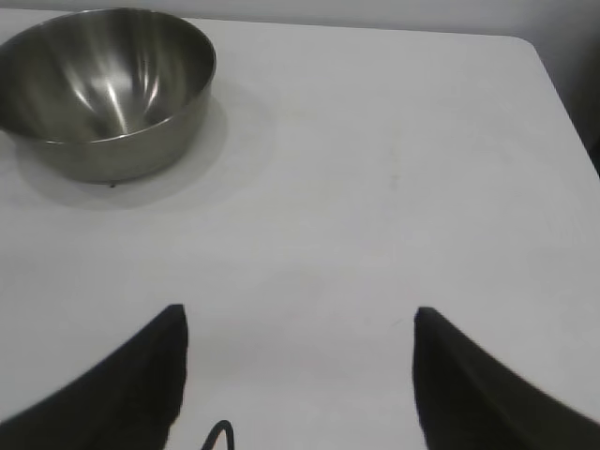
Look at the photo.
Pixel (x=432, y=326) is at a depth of 0.108 m.
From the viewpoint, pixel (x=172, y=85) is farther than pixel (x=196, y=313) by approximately 0.167 m.
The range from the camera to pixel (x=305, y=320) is 0.372 m.
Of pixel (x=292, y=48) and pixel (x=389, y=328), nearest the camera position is pixel (x=389, y=328).
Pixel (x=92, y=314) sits 0.373 m from the camera.
